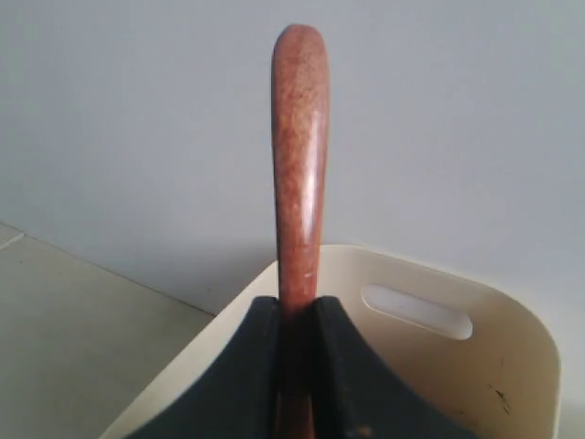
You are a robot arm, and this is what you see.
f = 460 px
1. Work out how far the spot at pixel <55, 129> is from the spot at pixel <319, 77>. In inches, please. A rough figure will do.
~17 in
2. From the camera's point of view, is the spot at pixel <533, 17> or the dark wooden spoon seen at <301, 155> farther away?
My answer is the spot at pixel <533, 17>.
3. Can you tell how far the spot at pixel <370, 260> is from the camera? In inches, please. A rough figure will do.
About 12 in from the camera.
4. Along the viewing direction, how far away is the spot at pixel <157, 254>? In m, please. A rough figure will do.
I'd say 0.47 m.
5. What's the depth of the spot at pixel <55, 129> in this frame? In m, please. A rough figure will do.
Roughly 0.45 m from the viewpoint.
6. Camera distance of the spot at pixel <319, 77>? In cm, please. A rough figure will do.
Looks like 9 cm.
